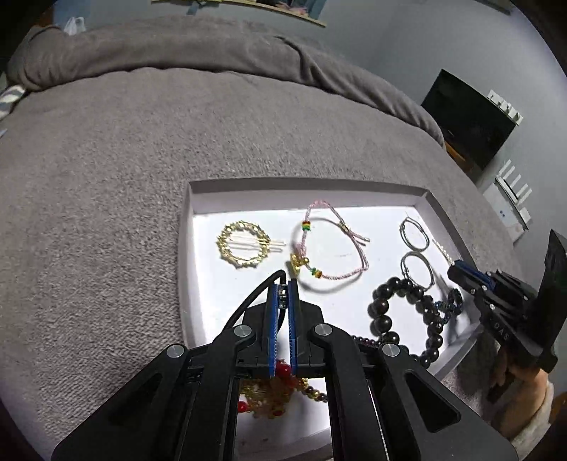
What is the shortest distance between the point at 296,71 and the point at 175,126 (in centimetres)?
42.2

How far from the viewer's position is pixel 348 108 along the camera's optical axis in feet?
1.565

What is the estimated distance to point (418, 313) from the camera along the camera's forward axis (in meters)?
0.169

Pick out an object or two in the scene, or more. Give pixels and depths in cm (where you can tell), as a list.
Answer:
- dark screen (467, 117)
- gold ring clip (242, 244)
- white tray (186, 248): 12.7 cm
- black hair tie (253, 298)
- pink cord bracelet (329, 244)

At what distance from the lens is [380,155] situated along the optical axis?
355 mm

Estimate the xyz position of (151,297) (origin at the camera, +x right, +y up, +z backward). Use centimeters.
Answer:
(-8.6, -4.1, -11.8)

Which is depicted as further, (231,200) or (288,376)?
(231,200)

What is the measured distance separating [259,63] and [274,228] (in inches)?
19.81

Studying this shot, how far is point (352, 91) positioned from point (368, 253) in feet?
1.913

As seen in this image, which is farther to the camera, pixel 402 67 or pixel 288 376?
pixel 402 67

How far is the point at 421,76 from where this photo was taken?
118.1 centimetres

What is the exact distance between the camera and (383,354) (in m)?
0.063

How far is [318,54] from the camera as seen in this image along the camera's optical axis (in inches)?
18.72

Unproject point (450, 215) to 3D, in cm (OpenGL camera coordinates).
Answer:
(30.7, 3.5, -31.6)

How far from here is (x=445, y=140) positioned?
1.088 meters

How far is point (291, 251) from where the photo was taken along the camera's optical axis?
17.4 centimetres

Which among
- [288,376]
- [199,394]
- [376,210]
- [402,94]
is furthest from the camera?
[402,94]

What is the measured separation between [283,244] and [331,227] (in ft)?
0.176
